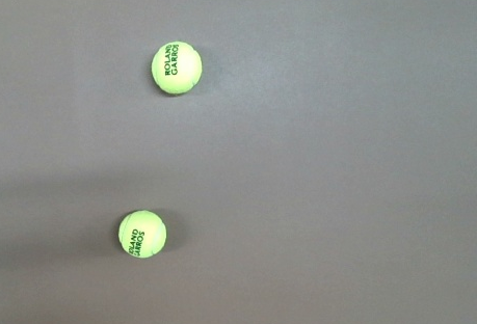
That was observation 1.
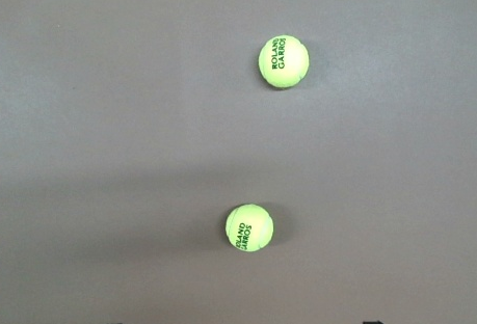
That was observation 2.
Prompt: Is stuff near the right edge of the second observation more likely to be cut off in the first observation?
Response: No.

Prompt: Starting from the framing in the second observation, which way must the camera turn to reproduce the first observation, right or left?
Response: Right.

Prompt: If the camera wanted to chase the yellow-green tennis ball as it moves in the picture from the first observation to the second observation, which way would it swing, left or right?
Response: Right.

